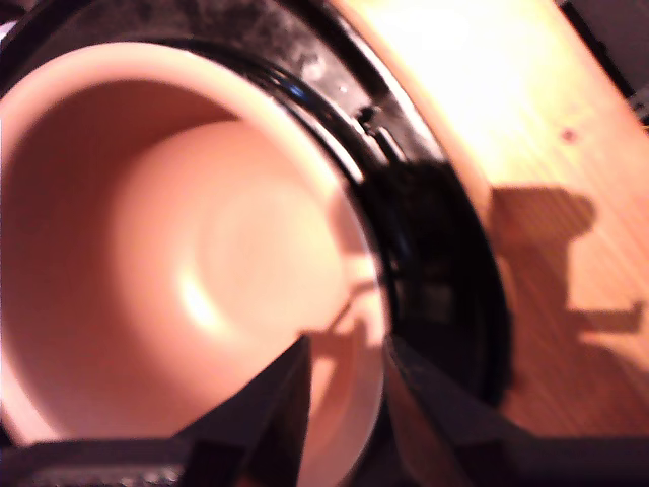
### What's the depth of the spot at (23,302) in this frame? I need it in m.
0.190 metres.

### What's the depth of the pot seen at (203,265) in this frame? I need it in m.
0.241 metres.

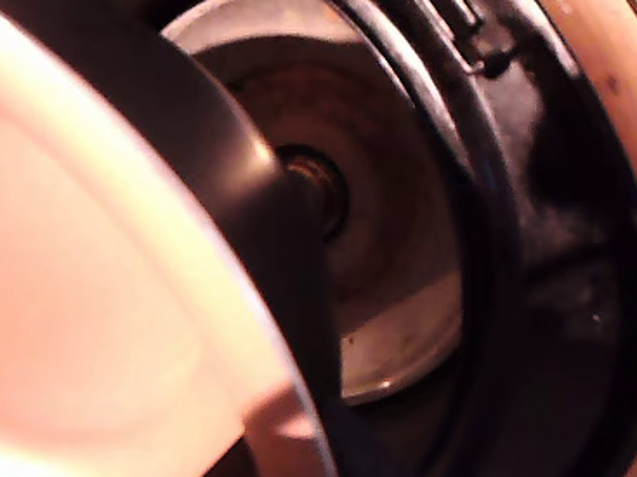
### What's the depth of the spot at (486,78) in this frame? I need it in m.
0.158 metres.

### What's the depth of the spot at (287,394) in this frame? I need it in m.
0.088 metres.

